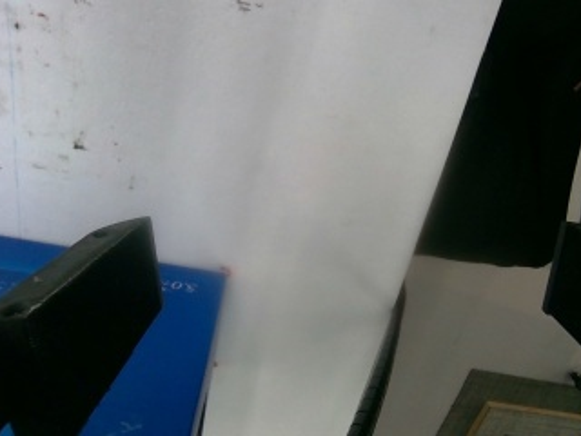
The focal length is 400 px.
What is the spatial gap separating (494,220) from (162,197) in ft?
1.151

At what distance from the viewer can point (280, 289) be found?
12.79 inches

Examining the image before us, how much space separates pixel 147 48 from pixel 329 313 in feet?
0.788

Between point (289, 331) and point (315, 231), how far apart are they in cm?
9.6

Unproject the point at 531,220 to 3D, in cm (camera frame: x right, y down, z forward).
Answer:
(26.5, 0.3, 41.8)

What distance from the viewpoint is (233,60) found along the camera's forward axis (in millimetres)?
259

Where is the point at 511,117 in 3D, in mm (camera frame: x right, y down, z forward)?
(232, -106, 400)

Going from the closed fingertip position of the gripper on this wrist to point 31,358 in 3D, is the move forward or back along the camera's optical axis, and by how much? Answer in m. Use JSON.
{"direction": "back", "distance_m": 0.051}

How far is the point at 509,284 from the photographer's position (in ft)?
3.583

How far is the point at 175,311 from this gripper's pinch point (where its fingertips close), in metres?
0.180

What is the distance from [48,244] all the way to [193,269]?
106 millimetres

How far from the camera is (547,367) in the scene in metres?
1.221

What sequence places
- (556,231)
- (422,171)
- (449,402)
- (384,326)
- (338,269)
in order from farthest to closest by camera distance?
(449,402)
(556,231)
(384,326)
(338,269)
(422,171)

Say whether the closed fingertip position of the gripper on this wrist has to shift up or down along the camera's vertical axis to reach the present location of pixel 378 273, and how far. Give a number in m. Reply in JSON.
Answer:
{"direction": "down", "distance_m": 0.038}

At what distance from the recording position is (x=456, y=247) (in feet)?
1.526

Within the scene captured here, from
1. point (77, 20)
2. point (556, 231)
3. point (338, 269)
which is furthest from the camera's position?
point (556, 231)

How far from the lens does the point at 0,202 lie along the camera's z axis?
288 millimetres

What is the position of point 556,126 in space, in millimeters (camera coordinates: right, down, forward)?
(262, -90, 371)

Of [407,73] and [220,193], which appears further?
[220,193]

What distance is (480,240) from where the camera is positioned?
0.451 m

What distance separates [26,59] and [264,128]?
0.500ft

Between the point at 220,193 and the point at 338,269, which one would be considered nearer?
the point at 220,193

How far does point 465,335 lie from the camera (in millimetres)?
1152

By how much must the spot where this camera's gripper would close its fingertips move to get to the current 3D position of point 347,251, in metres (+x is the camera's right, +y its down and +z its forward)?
(0.030, 0.019, 0.202)

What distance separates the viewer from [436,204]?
16.85 inches

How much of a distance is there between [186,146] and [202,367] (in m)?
0.147

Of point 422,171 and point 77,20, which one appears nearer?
point 77,20
